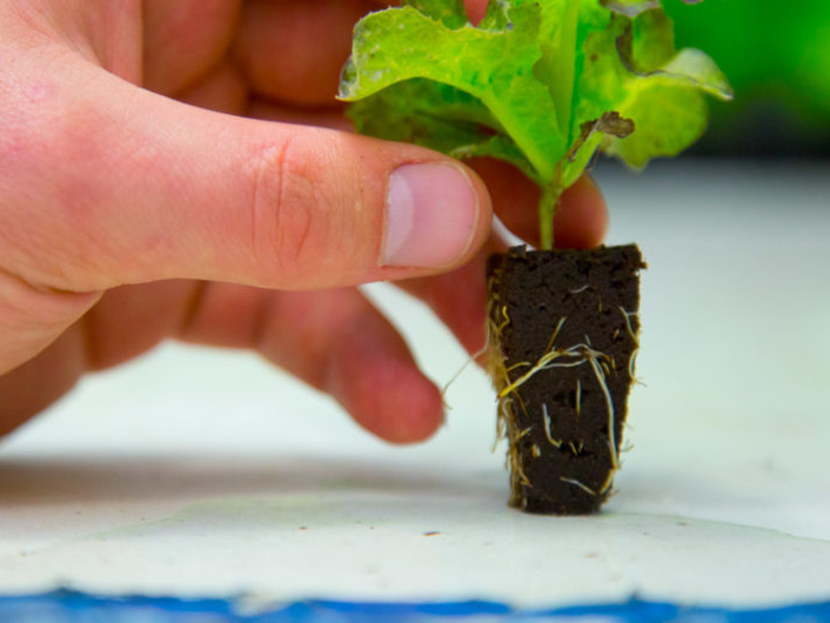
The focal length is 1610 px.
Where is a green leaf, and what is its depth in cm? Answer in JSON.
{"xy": [460, 72], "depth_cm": 24.2}
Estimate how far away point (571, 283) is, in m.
0.25
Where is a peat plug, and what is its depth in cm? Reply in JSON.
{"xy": [563, 370], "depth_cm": 24.8}
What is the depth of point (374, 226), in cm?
23.9
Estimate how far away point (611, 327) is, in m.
0.25
